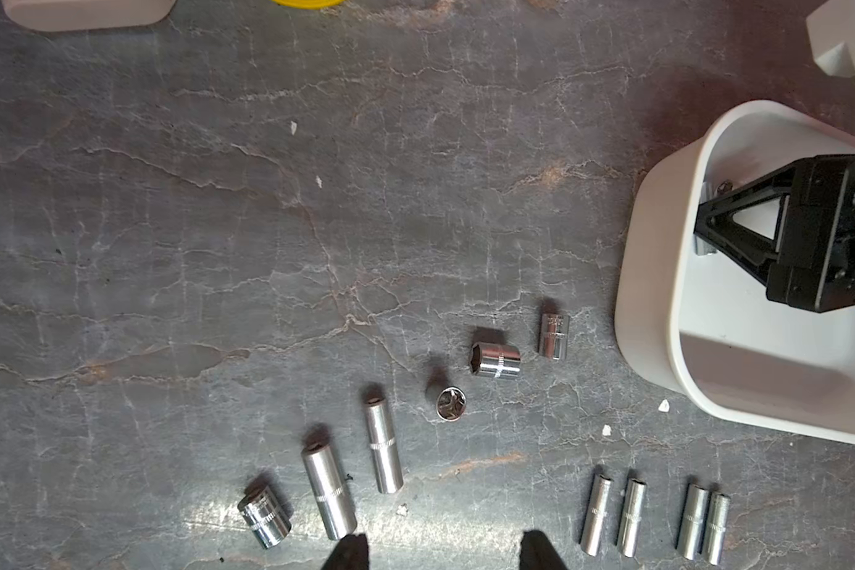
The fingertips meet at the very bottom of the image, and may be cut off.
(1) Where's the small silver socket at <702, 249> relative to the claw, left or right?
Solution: right
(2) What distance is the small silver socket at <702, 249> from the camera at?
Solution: 291mm
